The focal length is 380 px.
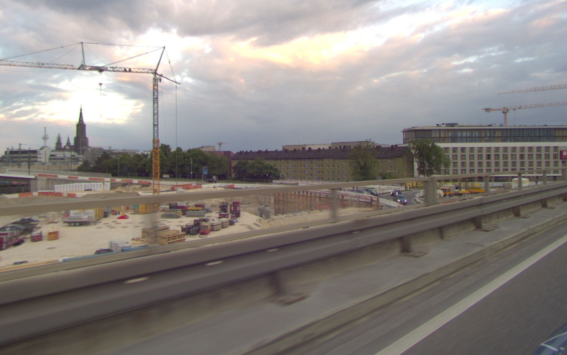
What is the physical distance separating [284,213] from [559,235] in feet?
228

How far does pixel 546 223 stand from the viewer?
848 centimetres

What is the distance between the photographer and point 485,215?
311 inches

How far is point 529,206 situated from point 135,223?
173ft

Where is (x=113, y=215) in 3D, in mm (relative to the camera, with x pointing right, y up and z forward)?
(-28144, -6139, 61612)

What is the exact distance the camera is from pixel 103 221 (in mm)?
56209

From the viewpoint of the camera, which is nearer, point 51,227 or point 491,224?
point 491,224

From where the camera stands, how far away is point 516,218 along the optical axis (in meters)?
8.60

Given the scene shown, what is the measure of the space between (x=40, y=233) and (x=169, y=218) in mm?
18665

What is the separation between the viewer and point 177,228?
5110 cm

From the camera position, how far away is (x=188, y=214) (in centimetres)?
6099

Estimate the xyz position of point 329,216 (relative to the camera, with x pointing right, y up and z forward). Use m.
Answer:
(8.30, -6.87, 72.78)

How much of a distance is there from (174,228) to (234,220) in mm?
13339

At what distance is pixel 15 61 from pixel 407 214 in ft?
270

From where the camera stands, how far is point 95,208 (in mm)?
55490

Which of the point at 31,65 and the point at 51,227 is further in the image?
the point at 31,65

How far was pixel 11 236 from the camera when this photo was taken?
146ft

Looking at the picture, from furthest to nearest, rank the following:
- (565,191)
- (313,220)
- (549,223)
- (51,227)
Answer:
(313,220), (51,227), (565,191), (549,223)

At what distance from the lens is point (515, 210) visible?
9176 mm

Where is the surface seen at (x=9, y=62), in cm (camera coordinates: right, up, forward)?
(-5663, 2262, 7301)

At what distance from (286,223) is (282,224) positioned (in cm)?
126

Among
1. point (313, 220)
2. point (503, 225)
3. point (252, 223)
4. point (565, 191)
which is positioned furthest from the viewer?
point (313, 220)

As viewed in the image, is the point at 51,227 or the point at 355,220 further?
the point at 355,220
